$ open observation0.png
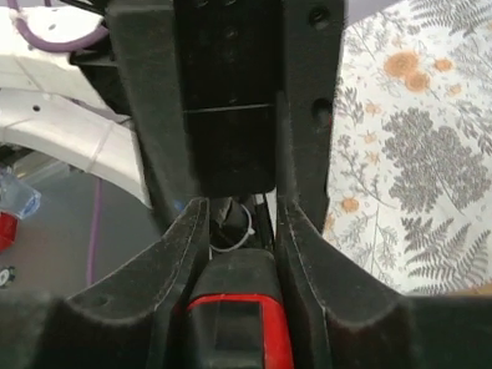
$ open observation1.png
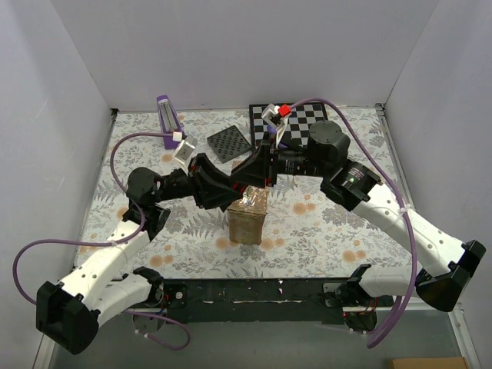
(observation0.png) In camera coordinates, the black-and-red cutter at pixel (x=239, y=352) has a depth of 7.1 cm.
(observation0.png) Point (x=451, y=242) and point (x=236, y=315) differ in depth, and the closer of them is point (x=236, y=315).
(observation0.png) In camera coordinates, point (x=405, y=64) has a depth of 64.2 cm.
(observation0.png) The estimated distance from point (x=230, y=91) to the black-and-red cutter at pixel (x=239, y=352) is 13.4 cm.
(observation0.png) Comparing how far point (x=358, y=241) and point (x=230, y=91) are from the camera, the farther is point (x=358, y=241).
